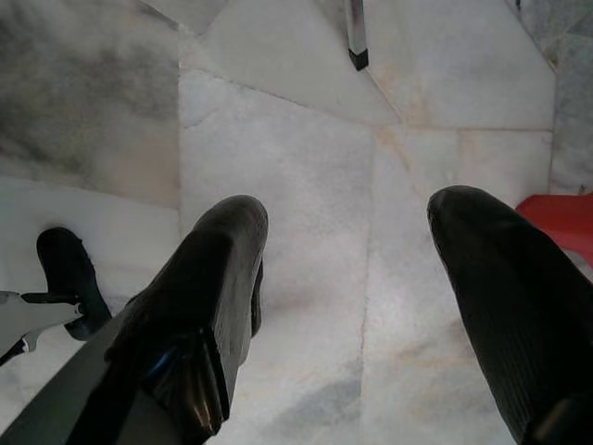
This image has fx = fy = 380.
> Where in the image do you see the marble floor, and how far from the camera (in cm)? It may not be in the frame, in which case answer "null".
<297, 166>, 64.7 cm
> From where this photo was taken, how far away is pixel <492, 202>, in cm?
8.9 cm.
